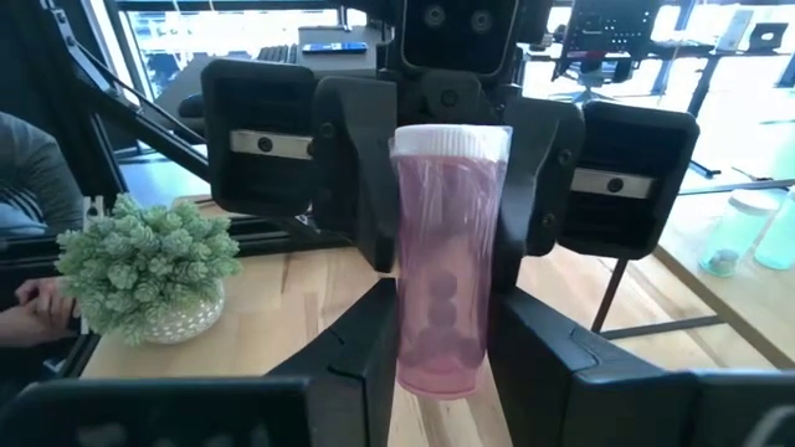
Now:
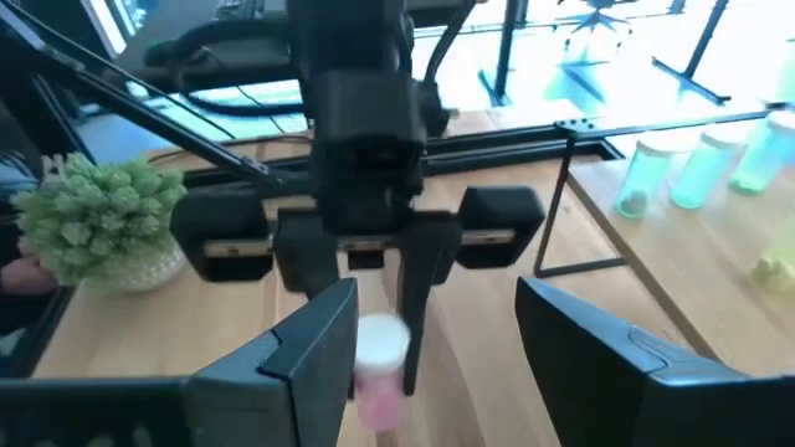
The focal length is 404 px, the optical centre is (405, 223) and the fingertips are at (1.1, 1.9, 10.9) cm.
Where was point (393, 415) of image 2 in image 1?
out of view
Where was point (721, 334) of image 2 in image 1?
out of view
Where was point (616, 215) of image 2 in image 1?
[704, 273]
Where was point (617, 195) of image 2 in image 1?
[702, 255]
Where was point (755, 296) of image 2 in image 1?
out of view
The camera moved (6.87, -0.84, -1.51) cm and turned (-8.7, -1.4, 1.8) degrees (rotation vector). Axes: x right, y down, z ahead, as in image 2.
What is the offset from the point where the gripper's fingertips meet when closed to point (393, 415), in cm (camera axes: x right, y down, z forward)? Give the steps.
Same point in image 1: out of view, so can't triangulate
Depth: about 19.8 cm
Right of the camera = (x - centre x) * depth / focal length = (393 - 405) * 19.8 / 404 = -0.6 cm
Down from the camera = (y - centre y) * depth / focal length = (415 - 223) * 19.8 / 404 = 9.4 cm
From the fingertips = (right, down, depth) - fingertips = (-0.6, 9.4, 19.8) - (1.1, 1.9, 10.9) = (-1.7, 7.5, 8.9) cm
If I closed now, would that point be between the fingertips? no
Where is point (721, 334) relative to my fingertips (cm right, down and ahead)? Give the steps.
Same point in image 1: out of view, so can't triangulate
Depth: about 23.4 cm
Right of the camera: about 18.5 cm
Down from the camera: about 6.5 cm
From the fingertips = (right, down, depth) - fingertips = (18.5, 6.5, 23.4) - (1.1, 1.9, 10.9) = (17.4, 4.6, 12.5) cm
If I closed now, would that point be between the fingertips? no
